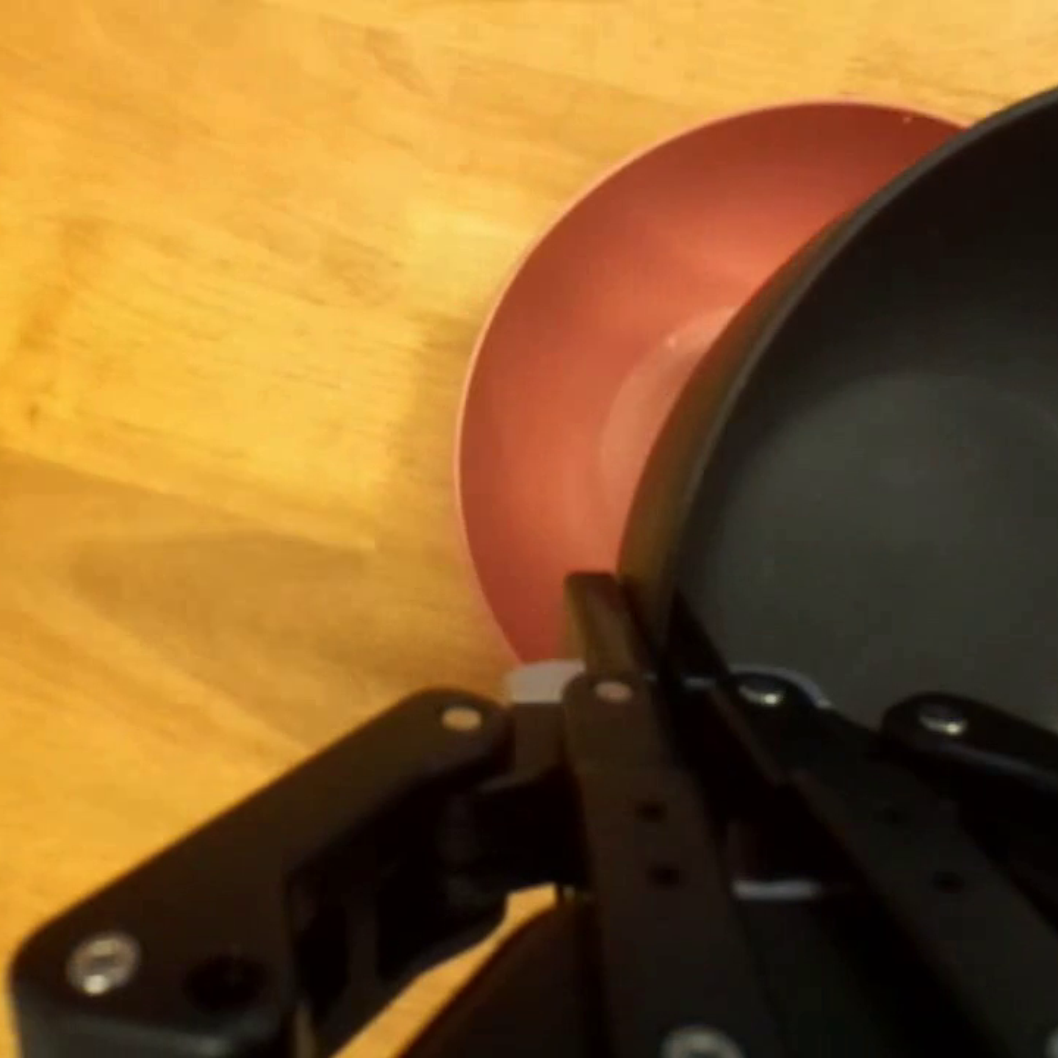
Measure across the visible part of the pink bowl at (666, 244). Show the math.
True span ≈ 13.6 cm
Edges: (469, 547), (811, 103)
Span in the image = sqrt((811 - 469)^2 + (547 - 103)^2) = 560 px
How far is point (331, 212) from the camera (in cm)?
33.2
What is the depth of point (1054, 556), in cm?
19.9
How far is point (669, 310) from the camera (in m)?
0.31
